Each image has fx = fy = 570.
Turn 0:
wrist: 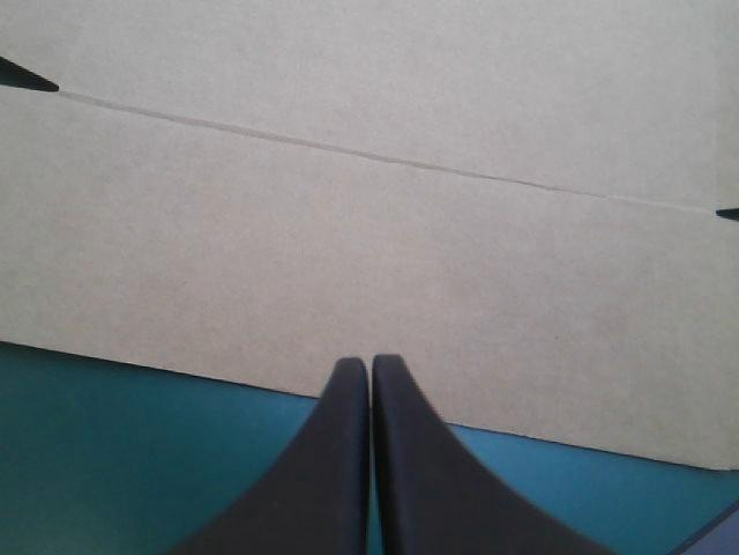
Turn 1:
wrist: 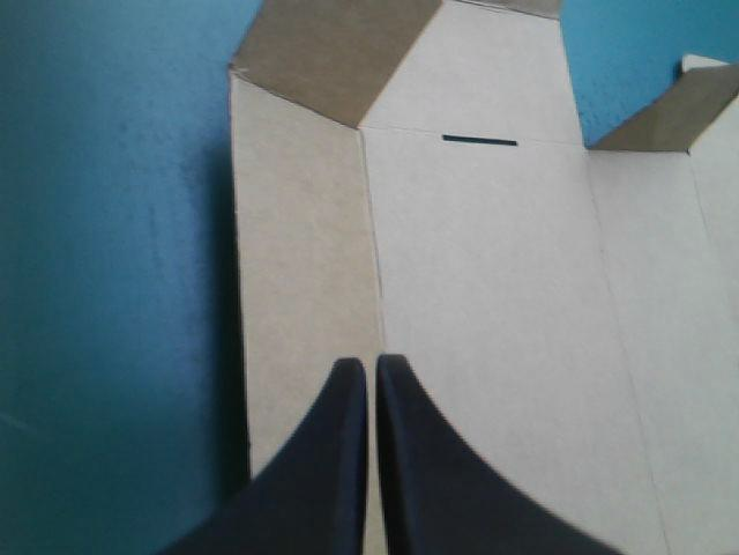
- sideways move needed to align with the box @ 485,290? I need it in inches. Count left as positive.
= -3.0
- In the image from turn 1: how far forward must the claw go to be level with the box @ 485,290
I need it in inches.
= 8.7
